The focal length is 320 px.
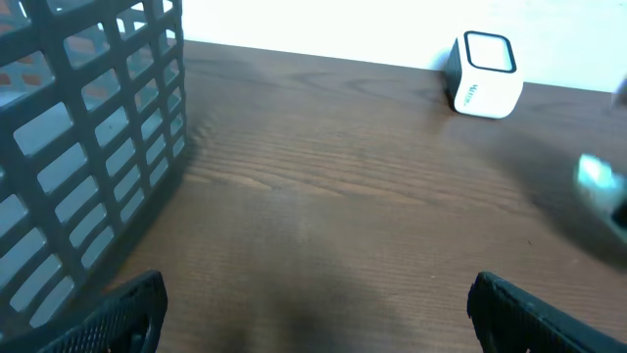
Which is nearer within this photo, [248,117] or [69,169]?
[69,169]

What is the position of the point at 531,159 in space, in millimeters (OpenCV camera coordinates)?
(277, -23, 405)

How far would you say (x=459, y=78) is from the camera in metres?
0.45

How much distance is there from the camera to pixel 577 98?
1.853 feet

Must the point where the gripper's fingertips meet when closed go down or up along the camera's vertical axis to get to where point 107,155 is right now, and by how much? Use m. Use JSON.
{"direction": "up", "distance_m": 0.046}

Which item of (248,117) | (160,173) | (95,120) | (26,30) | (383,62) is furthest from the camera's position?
(383,62)

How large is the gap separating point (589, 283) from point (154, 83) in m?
0.39

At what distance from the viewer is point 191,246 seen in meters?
0.26

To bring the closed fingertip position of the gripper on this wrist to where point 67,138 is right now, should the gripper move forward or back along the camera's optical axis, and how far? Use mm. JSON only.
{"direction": "forward", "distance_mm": 51}

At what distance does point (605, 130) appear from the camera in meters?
0.49

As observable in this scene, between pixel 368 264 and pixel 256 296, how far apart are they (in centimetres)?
9.5

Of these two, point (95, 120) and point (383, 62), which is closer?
point (95, 120)

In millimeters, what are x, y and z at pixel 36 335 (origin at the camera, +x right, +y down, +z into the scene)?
(-54, 31, 61)

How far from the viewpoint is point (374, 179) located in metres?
0.34

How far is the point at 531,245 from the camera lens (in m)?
0.30

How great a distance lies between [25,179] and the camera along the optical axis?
0.13 metres

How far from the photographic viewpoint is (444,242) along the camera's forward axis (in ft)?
0.95

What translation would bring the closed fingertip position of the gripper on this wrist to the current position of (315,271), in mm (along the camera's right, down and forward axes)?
(1, 41, 159)

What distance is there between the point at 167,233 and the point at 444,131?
35.6 cm

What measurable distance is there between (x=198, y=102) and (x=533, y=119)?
0.49 m

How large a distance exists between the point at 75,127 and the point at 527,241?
0.36m

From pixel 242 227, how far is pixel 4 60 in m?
0.19

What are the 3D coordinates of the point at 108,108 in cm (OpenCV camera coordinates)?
(-11.2, -3.7, 17.0)

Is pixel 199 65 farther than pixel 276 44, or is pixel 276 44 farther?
pixel 276 44

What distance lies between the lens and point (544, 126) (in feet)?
1.55

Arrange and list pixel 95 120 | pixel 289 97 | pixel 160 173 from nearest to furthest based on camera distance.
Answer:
pixel 95 120 < pixel 160 173 < pixel 289 97

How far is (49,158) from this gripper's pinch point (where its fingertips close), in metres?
0.13
